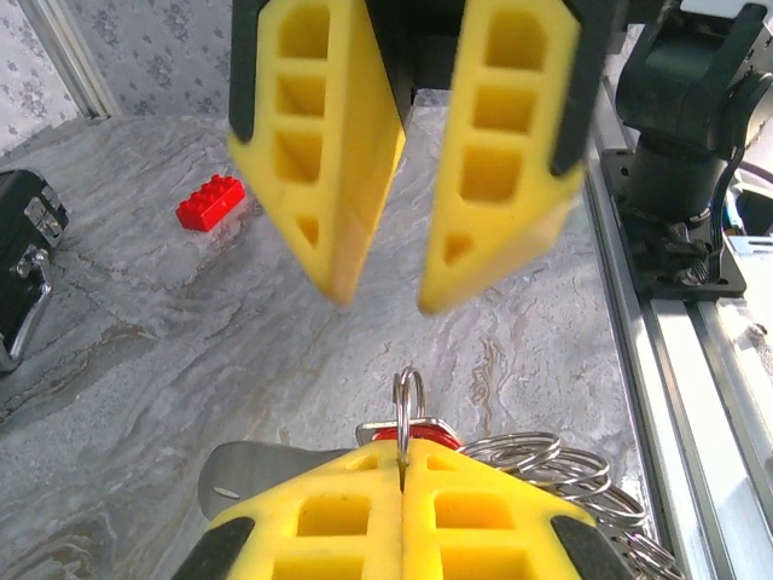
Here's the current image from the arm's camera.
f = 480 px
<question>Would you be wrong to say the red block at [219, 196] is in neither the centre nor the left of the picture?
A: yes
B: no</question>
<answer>A: yes</answer>
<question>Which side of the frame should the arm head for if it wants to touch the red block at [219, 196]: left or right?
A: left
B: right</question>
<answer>A: left</answer>
